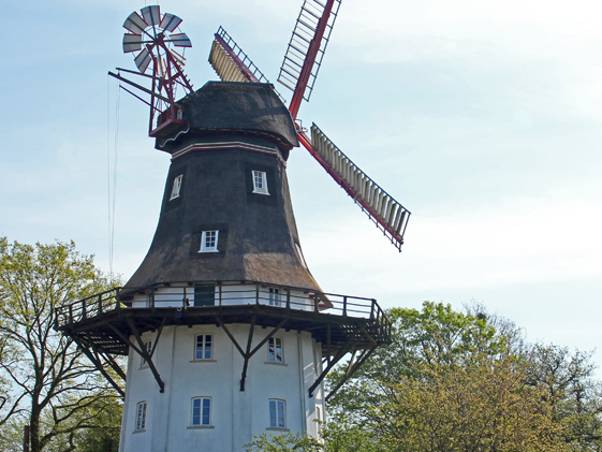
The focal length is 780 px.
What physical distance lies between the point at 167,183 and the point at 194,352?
8009 millimetres

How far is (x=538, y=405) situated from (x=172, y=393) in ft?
44.0

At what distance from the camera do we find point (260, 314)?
25.0 m

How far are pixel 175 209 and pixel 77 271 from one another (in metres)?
6.76

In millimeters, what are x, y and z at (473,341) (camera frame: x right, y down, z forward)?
(7877, 5313, 36229)

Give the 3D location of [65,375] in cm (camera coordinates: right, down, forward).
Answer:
(-1017, 645, 3300)

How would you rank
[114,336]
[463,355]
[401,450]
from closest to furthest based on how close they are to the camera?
[401,450] → [114,336] → [463,355]

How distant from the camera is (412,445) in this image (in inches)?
940

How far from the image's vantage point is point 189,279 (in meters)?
26.7

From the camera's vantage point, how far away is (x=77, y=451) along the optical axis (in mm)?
36376

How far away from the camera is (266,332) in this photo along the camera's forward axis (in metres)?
27.2

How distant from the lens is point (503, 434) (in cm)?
2360

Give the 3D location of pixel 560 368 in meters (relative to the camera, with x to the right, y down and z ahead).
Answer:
(12.76, 7.05, 39.28)

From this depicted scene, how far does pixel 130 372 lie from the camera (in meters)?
28.3

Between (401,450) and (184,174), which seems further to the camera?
(184,174)

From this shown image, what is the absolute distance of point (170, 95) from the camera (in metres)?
31.1

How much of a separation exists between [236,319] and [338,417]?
1162 centimetres

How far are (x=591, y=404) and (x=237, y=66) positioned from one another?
79.3 ft

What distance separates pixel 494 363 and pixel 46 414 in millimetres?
21463

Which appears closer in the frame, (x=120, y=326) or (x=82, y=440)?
(x=120, y=326)

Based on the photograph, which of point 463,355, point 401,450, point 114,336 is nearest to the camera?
point 401,450

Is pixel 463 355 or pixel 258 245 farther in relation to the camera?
pixel 463 355

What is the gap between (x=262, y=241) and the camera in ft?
94.3
